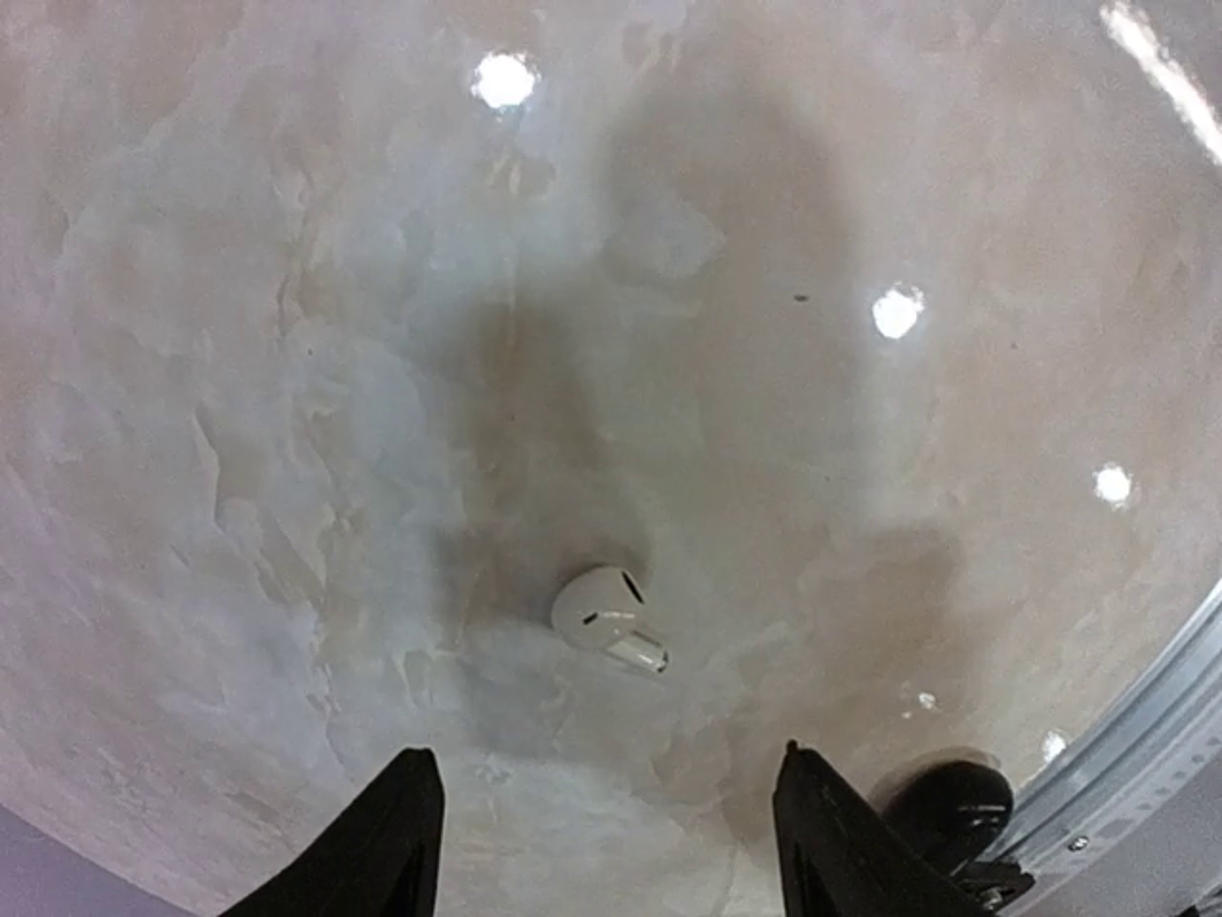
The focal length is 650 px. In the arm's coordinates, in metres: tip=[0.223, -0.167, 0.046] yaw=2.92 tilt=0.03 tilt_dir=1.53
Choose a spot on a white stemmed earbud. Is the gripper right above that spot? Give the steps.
White stemmed earbud: at (596, 612)
Spot straight below the gripper: (606, 634)
Offset right in the picture ≈ -0.002 m
Offset up in the picture ≈ 0.005 m
Picture right, in the arm's axes = (cos(yaw), sin(yaw)) = (cos(2.92), sin(2.92)) = (-0.976, 0.220)
Picture up, in the arm's axes = (-sin(yaw), cos(yaw)) = (-0.220, -0.976)
Move = offset right · picture right + offset up · picture up = -0.002 · (-0.976, 0.220) + 0.005 · (-0.220, -0.976) = (0.001, -0.005) m
New position = tip + move = (0.223, -0.167) + (0.001, -0.005) = (0.224, -0.172) m
Distance to move = √(0.001² + (-0.005)²) = 0.005 m
Lined up (within 0.02 m)? 0.005 < 0.02, so yes
